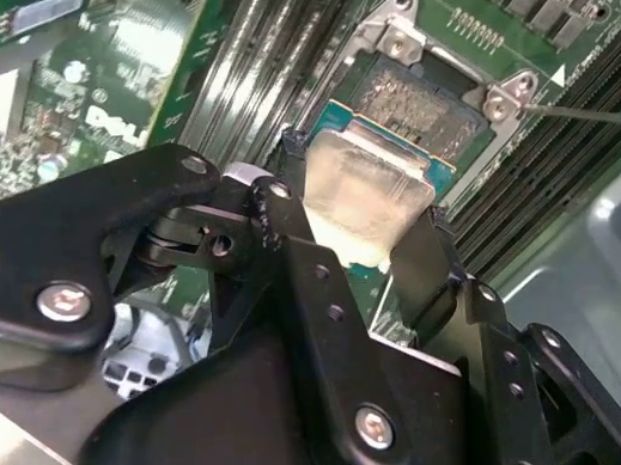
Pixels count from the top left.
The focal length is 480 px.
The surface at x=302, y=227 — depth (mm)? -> About 104 mm.
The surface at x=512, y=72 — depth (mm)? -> About 172 mm.
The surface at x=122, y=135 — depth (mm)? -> About 196 mm.
